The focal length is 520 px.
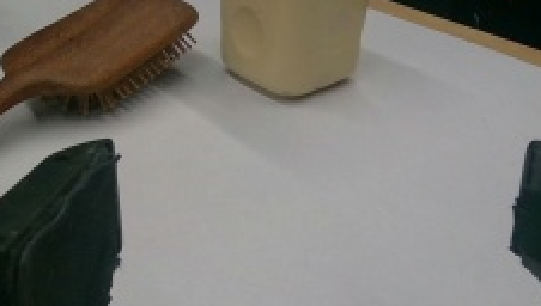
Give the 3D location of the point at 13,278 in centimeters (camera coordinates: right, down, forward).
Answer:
(-3.1, 1.5, 6.3)

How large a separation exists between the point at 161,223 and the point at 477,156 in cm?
18.8

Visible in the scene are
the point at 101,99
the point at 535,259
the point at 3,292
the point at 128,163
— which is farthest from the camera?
the point at 101,99

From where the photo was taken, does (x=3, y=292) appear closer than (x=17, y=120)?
Yes

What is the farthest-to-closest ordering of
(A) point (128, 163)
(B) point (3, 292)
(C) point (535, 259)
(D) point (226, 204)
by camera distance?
(A) point (128, 163)
(D) point (226, 204)
(C) point (535, 259)
(B) point (3, 292)

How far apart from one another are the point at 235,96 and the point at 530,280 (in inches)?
8.34

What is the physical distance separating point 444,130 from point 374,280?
147 millimetres

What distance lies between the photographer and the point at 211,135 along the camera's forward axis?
31.5cm

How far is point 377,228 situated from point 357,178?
41 mm

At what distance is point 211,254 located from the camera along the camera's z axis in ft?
0.756

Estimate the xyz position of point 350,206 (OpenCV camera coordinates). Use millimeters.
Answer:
(40, 27, 263)

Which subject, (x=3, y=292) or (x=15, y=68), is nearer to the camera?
(x=3, y=292)

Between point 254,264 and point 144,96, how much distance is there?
0.170 metres

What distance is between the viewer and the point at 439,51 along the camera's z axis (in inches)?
17.75

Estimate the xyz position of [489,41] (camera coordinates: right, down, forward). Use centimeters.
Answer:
(22.6, -11.5, 53.1)

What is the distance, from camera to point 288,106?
1.143 ft

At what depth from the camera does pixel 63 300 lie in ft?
0.247

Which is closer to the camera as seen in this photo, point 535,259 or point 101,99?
point 535,259

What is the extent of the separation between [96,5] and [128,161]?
5.25 inches

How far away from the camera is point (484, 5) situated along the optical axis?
77.12 inches

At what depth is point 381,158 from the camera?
301 mm

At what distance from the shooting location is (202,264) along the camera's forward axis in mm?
226

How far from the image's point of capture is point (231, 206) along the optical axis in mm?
258
